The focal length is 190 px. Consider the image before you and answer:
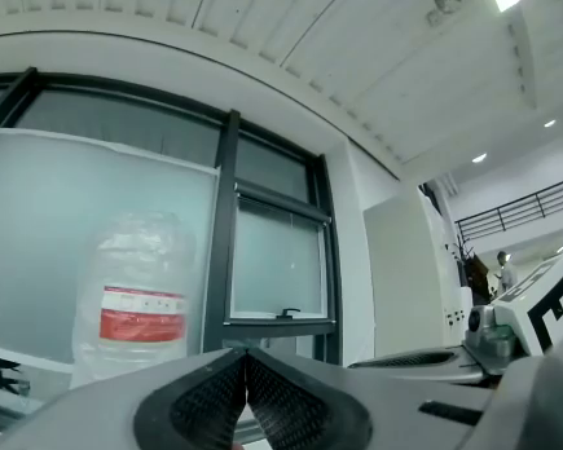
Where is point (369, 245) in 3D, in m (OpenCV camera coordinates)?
(0.604, 0.125, 1.319)

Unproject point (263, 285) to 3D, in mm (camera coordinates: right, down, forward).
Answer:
(-102, 357, 1122)

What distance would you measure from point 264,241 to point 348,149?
115.2cm

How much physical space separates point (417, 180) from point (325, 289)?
1.941 metres

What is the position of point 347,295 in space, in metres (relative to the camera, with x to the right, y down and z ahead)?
(0.481, 0.487, 1.330)

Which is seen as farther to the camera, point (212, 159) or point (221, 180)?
point (212, 159)

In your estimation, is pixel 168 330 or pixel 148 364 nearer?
pixel 148 364

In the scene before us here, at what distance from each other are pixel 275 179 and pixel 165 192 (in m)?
0.915

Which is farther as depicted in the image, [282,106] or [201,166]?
[282,106]

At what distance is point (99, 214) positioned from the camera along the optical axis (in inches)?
27.72

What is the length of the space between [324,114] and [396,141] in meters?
1.088

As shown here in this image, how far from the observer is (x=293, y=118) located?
153.8 centimetres

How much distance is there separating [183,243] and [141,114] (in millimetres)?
1344

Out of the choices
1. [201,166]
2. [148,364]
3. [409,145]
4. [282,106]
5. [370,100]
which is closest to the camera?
[148,364]

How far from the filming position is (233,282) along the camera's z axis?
39.90 inches

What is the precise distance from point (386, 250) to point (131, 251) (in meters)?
1.322

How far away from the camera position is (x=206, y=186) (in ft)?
3.700

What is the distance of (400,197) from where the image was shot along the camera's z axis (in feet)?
3.984

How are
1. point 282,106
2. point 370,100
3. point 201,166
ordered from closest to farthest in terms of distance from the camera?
1. point 201,166
2. point 282,106
3. point 370,100

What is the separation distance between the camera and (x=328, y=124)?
1.668 metres

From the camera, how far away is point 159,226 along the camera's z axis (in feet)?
1.154

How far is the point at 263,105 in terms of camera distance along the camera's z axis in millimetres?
1414

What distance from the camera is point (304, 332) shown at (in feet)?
3.663
